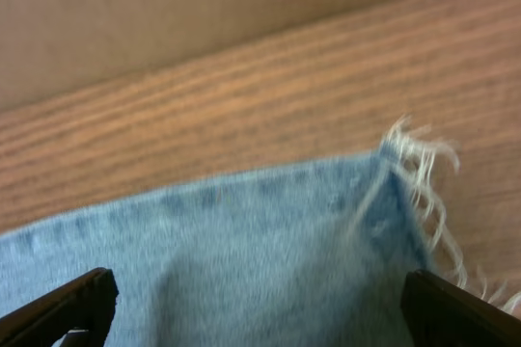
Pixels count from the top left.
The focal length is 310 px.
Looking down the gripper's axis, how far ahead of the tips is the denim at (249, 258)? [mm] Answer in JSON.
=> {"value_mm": 26}
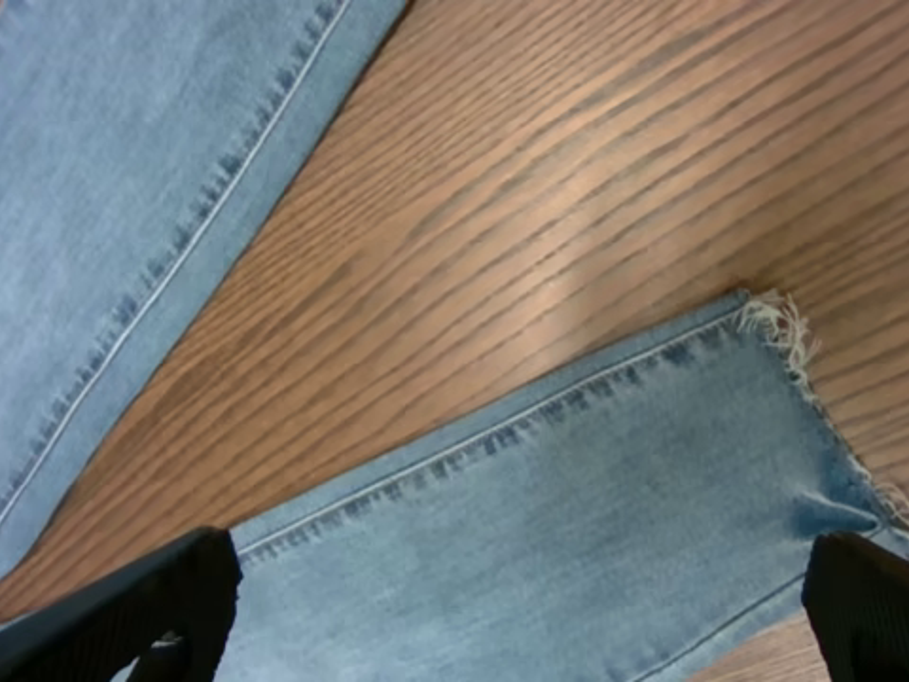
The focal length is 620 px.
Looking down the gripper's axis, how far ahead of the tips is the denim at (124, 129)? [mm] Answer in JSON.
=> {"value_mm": 227}
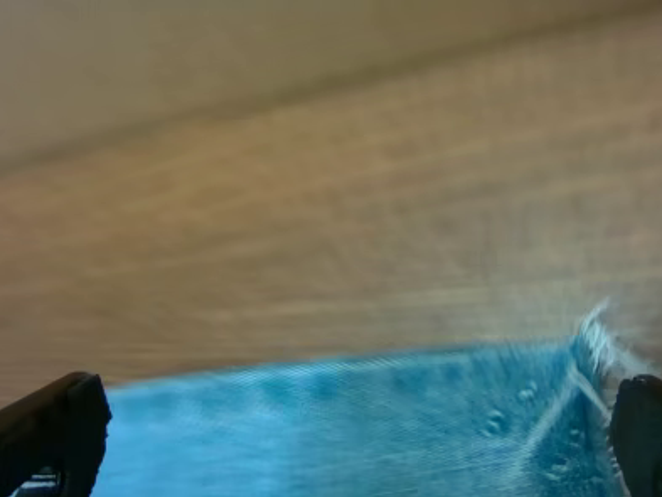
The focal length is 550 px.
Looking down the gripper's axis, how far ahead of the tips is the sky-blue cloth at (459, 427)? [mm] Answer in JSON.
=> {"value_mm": 39}
